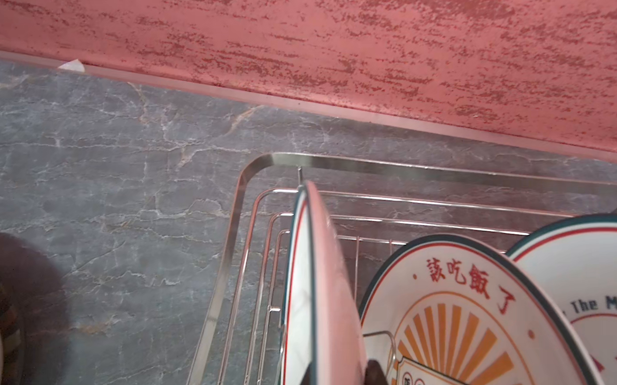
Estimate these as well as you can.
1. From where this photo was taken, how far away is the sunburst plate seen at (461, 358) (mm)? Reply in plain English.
It's roughly 139 mm from the lens.
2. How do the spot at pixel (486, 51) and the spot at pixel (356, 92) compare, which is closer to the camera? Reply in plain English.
Going with the spot at pixel (486, 51).
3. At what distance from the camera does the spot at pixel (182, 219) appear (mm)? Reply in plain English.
Close to 309 mm.
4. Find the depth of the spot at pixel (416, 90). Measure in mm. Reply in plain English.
Looks like 339 mm.
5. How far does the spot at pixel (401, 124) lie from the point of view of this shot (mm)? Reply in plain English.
That's 351 mm.
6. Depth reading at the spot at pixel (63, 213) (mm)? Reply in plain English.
The spot at pixel (63, 213) sits about 317 mm away.
